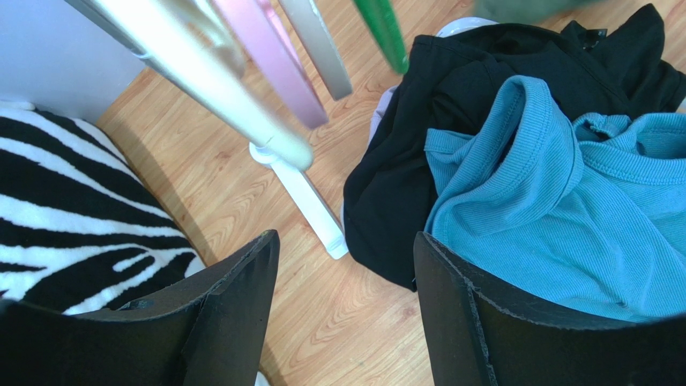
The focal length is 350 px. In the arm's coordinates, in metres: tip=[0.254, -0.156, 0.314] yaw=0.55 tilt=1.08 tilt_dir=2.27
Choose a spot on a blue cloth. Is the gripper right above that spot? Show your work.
Blue cloth: at (558, 212)
Where the gripper would land: (400, 252)
Offset right in the image ≈ 0.120 m
Offset up in the image ≈ 0.027 m
Image right, in the arm's axes = (cos(yaw), sin(yaw)) = (cos(0.55), sin(0.55)) = (0.853, 0.523)
Image up, in the arm's axes = (-sin(yaw), cos(yaw)) = (-0.523, 0.853)
Move = offset right × image right + offset up × image up = 0.120 × (0.853, 0.523) + 0.027 × (-0.523, 0.853) = (0.088, 0.086) m
Target = tip + move = (0.254, -0.156) + (0.088, 0.086) = (0.342, -0.070) m
Distance to move = √(0.088² + 0.086²) = 0.123 m
Lined up (within 0.02 m)? 0.123 ≥ 0.02, so no
